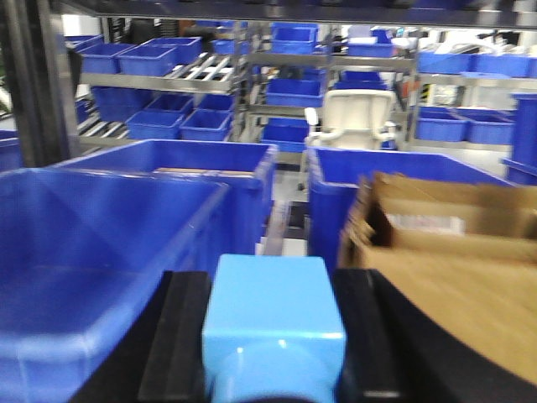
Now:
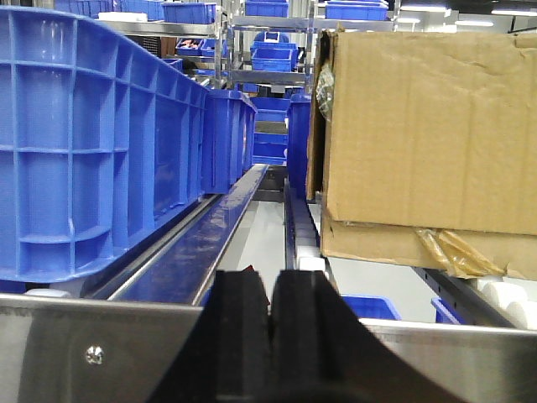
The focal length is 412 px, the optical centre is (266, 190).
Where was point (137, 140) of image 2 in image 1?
hidden
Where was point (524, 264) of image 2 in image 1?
out of view
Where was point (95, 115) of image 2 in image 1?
hidden
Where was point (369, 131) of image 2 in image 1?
hidden
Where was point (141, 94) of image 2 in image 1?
hidden
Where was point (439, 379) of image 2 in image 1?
out of view
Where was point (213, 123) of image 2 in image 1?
[232, 212]
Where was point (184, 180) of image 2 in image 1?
hidden
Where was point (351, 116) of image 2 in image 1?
hidden
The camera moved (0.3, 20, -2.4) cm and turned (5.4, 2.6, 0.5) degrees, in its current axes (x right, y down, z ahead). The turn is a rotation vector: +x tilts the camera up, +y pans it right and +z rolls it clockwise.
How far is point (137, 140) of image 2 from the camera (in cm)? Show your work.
Match in image 1: hidden, so can't triangulate
Depth by eye ≈ 34.5 cm
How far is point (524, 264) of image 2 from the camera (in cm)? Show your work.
Match in image 1: out of view, so can't triangulate
Depth by eye ≈ 33.1 cm
